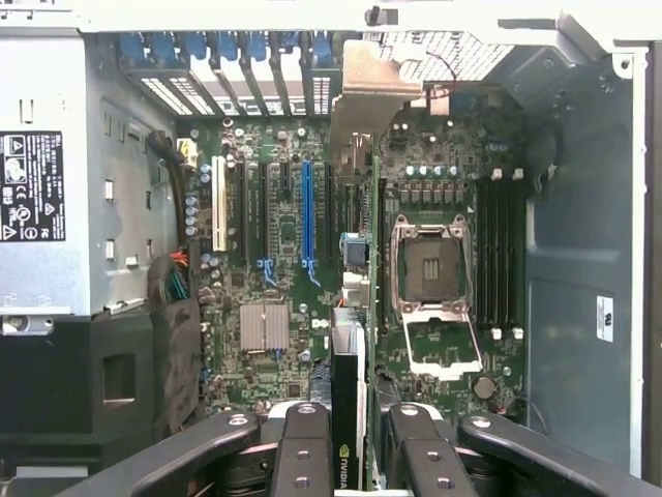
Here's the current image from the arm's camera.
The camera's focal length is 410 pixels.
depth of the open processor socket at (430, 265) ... 0.386 meters
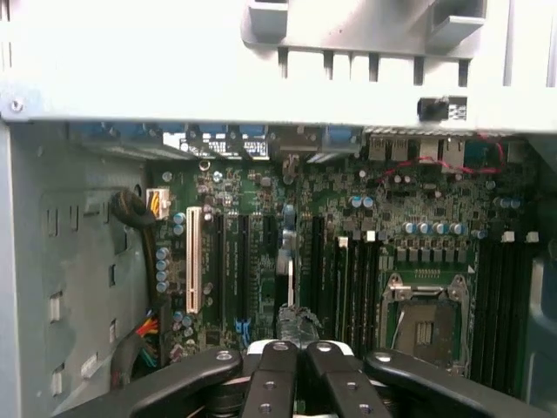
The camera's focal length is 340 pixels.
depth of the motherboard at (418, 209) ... 0.287 meters
